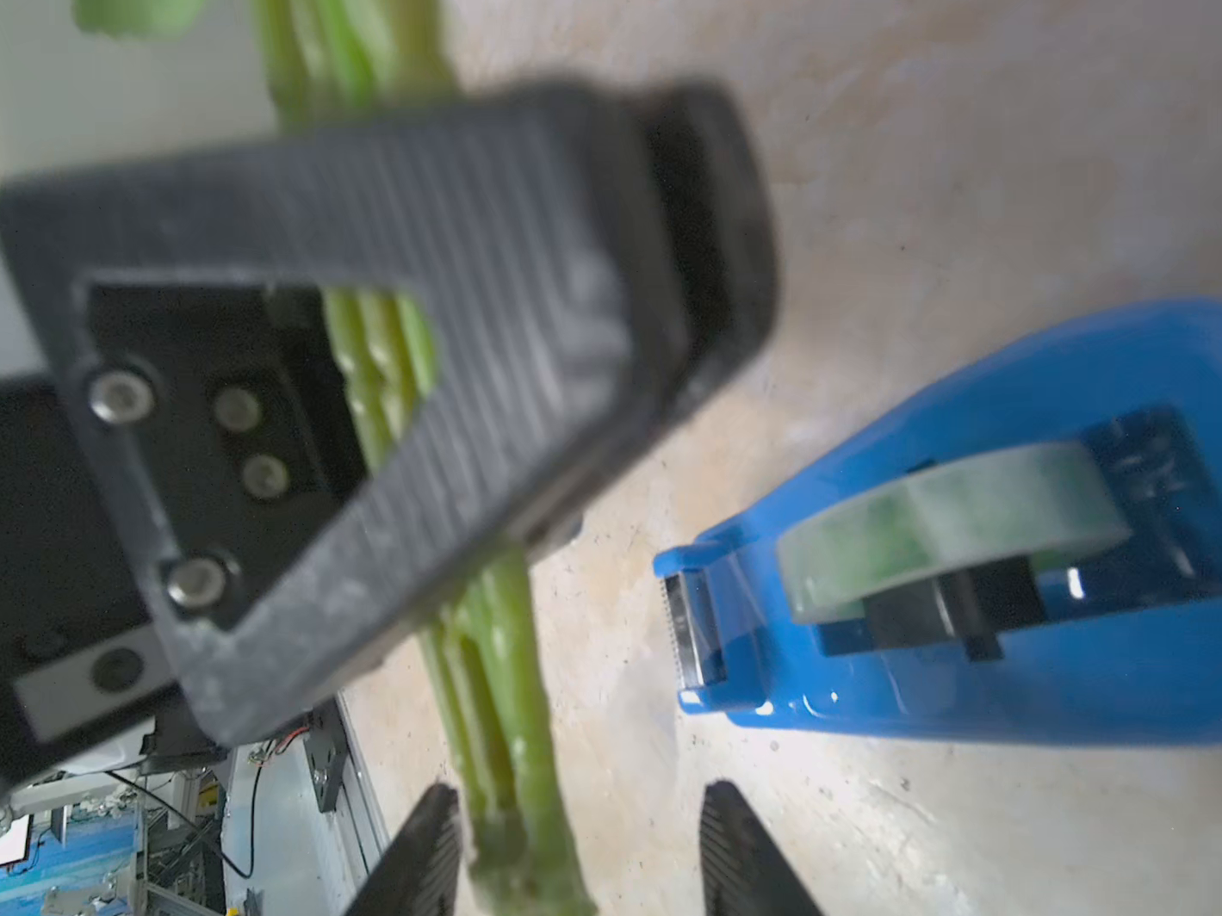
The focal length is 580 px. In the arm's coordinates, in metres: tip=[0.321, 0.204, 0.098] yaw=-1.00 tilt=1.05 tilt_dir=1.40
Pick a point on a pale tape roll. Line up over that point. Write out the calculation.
Pale tape roll: at (954, 514)
Spot straight below the gripper: (780, 721)
Error right in the image: about 0.048 m
Error up in the image: about 0.039 m
Image right, in the arm's axes = (cos(yaw), sin(yaw)) = (cos(-1.00), sin(-1.00)) = (0.540, -0.841)
Image up, in the arm's axes = (-sin(yaw), cos(yaw)) = (0.841, 0.540)
Move = error right * image right + error up * image up = 0.048 * (0.540, -0.841) + 0.039 * (0.841, 0.540) = (0.059, -0.019) m
New position = tip + move = (0.321, 0.204) + (0.059, -0.019) = (0.380, 0.185) m
Distance to move = sqrt(0.059^2 + (-0.019)^2) = 0.062 m
Lined up before the move (within 0.02 m)? 0.062 >= 0.02, so no
